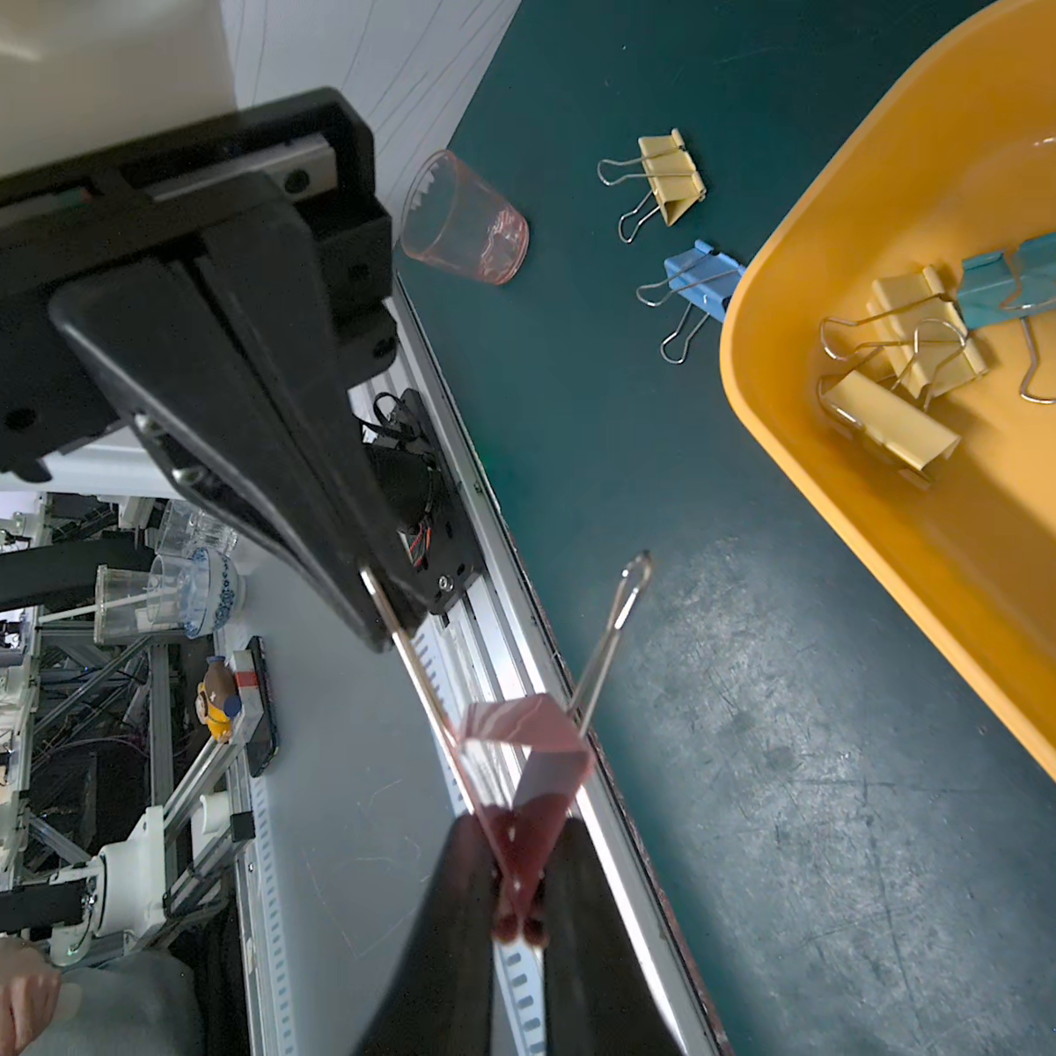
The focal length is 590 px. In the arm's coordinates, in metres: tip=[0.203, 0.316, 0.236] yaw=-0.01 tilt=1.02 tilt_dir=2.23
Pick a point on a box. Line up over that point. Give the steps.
Box: at (758, 365)
Going straight down, the gripper lands at: (893, 758)
Error right in the image ≈ -0.015 m
Error up in the image ≈ 0.152 m
Image right, in the arm's axes = (cos(yaw), sin(yaw)) = (cos(-0.01), sin(-0.01)) = (1.000, -0.010)
Image up, in the arm's axes = (-sin(yaw), cos(yaw)) = (0.010, 1.000)
Move = error right × image right + error up × image up = -0.015 × (1.000, -0.010) + 0.152 × (0.010, 1.000) = (-0.013, 0.152) m
Goal = tip + move = (0.203, 0.316) + (-0.013, 0.152) = (0.190, 0.468) m
Length of the move = √((-0.013)² + 0.152²) = 0.153 m
Lined up already (within 0.02 m)? 0.153 ≥ 0.02, so no
